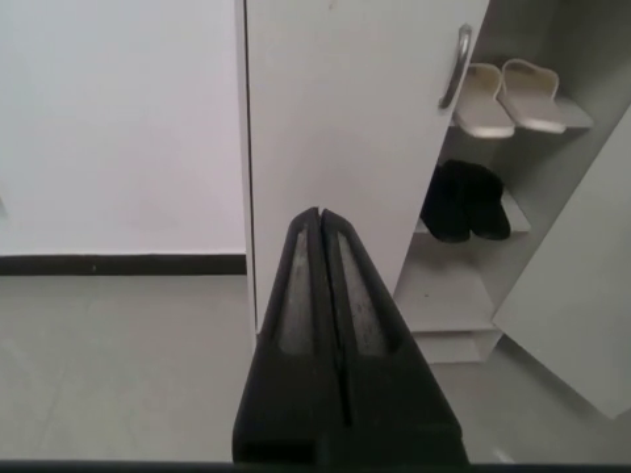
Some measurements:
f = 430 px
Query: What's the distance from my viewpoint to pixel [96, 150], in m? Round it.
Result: approximately 0.80 m
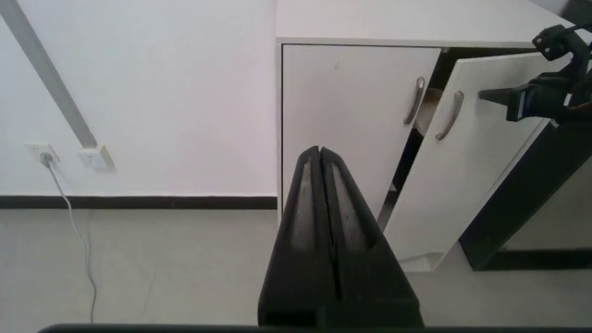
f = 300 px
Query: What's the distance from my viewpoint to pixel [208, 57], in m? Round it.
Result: approximately 0.72 m
